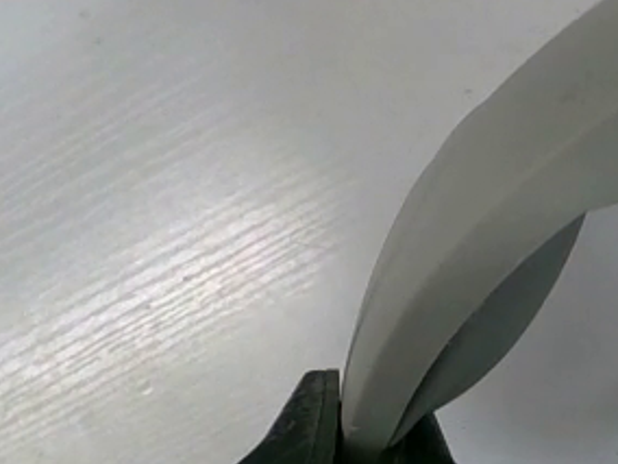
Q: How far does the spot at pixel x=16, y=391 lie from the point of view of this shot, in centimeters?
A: Its depth is about 28.8 cm.
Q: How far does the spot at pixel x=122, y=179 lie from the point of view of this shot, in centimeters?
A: Its depth is about 28.6 cm.
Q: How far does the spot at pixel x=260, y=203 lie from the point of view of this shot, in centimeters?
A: Its depth is about 28.3 cm.
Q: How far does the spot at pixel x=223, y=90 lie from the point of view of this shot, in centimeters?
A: Its depth is about 28.4 cm.
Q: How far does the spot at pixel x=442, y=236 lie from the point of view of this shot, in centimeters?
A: Its depth is about 9.5 cm.
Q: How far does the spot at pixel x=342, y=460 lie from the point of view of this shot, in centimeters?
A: Its depth is about 10.8 cm.
